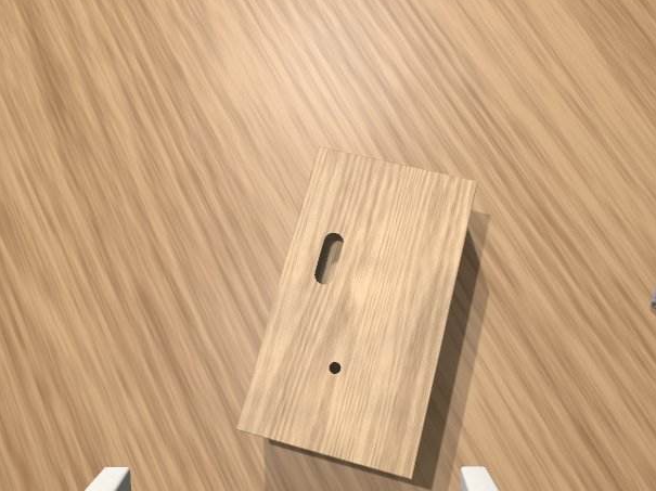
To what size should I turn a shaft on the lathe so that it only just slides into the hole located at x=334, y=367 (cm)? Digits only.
0.7
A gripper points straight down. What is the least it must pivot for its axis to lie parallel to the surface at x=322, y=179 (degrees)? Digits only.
90
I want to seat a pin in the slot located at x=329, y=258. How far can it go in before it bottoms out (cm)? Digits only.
1.8
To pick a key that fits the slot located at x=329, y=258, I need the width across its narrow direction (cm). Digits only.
1.2
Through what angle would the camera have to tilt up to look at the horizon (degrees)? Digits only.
75
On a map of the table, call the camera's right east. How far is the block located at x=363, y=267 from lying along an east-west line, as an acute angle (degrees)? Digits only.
75
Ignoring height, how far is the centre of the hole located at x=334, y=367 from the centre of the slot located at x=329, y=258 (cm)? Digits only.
6.2
